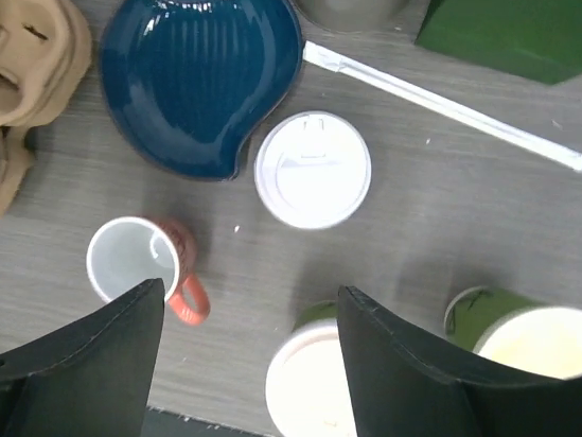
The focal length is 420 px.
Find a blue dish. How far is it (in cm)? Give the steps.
Pixel: (196, 64)
Edge pixels: (102, 85), (291, 85)
Span in pixels = 291 − 102 = 189 px
Actual span ≈ 15.2 cm
Distance = focal length × actual span ÷ span in pixels = 420 × 15.2 ÷ 189 = 33.8 cm
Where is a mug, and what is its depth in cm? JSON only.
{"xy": [133, 250], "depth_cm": 34.3}
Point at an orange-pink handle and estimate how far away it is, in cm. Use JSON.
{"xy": [192, 316], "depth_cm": 31.1}
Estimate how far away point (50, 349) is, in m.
0.084
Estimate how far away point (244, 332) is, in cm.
38.0
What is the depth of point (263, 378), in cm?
38.4
